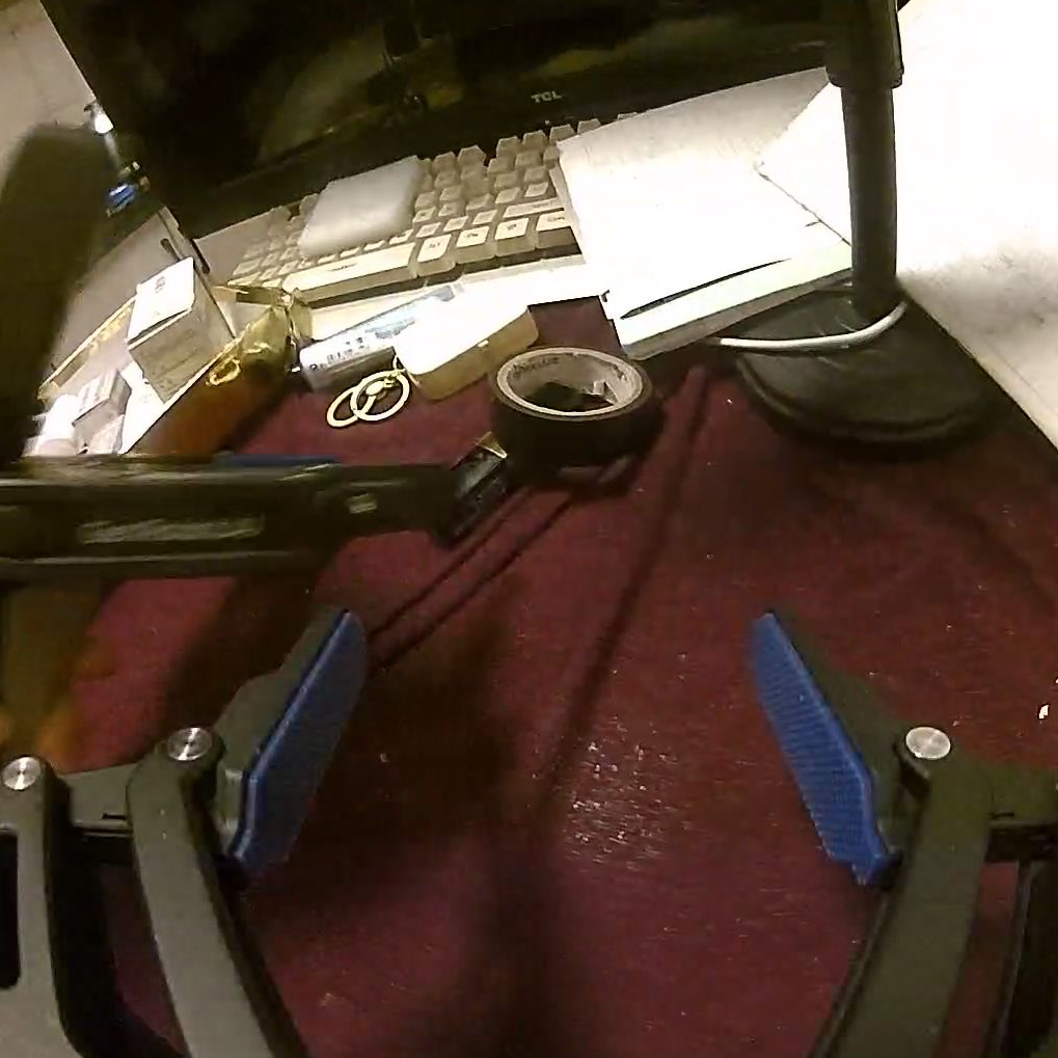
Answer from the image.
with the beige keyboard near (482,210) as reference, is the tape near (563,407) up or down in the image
down
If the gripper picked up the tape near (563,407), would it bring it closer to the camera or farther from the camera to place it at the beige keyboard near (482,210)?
farther
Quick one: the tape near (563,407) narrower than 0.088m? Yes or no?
yes
